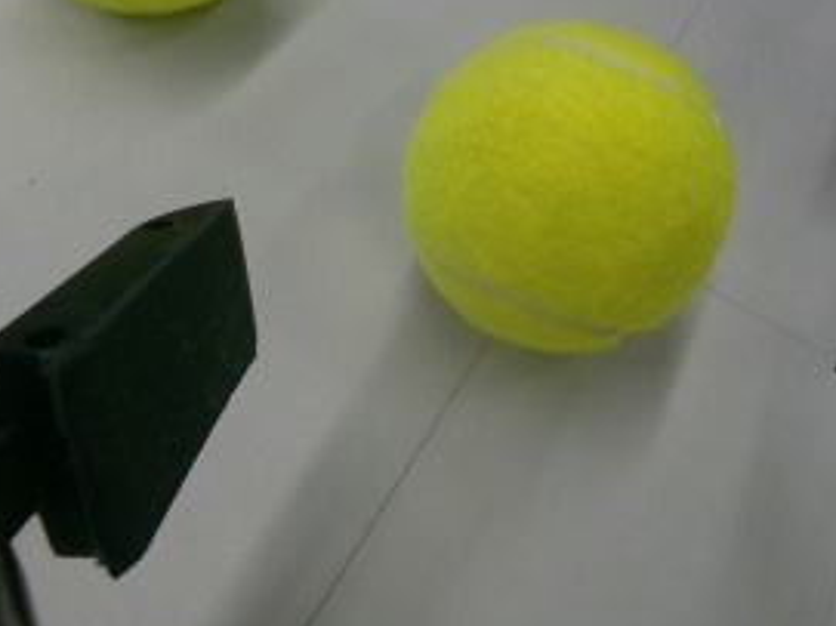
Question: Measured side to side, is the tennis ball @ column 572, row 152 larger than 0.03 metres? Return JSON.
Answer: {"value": true}

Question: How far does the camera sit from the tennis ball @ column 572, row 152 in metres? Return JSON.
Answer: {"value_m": 0.110}

